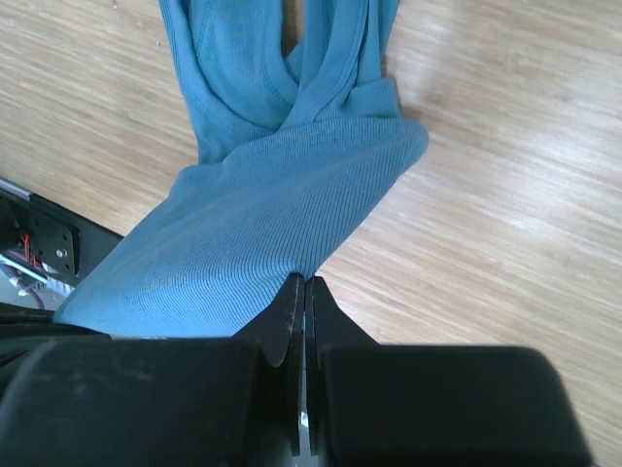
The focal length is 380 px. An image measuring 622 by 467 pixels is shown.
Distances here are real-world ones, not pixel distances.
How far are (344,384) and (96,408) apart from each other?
0.067 ft

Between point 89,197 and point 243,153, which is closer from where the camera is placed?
point 243,153

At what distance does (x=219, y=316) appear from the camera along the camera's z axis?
0.172 m

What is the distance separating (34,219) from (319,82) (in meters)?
0.376

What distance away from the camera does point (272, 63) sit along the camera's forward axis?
0.245m

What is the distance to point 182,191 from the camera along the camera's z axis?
0.271 meters

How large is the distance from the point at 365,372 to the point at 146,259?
0.182 m

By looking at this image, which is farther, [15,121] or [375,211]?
[15,121]

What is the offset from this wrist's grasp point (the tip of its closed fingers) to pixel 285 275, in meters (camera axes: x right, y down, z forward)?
(-0.008, -0.001, 0.000)

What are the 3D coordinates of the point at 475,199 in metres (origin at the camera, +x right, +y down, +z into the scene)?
(0.111, -0.022, 0.257)

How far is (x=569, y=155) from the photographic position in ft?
0.743

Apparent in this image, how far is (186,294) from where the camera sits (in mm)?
170

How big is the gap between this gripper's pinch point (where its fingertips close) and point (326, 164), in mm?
93

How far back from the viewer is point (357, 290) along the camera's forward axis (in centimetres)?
32.2

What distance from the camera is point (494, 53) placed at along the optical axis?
219 millimetres

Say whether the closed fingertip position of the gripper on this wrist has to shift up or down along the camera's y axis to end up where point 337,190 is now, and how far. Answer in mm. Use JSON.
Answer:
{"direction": "up", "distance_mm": 38}

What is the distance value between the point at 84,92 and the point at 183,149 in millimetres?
108

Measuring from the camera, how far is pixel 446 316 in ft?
0.992

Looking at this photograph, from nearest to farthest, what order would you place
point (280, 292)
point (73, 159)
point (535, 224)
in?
point (280, 292) → point (535, 224) → point (73, 159)

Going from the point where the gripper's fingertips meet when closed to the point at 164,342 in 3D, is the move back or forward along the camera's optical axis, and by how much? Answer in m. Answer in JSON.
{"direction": "back", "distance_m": 0.115}

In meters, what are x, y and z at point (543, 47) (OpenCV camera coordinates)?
(0.129, -0.103, 0.210)

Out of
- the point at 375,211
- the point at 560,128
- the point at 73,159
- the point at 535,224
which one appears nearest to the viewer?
the point at 560,128

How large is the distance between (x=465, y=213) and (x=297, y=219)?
0.150 meters

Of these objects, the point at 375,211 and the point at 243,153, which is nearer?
the point at 243,153

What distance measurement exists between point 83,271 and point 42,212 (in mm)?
79

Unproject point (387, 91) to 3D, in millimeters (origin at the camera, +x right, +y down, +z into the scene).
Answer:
(46, -87, 233)

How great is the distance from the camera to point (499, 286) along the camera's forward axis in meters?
0.276
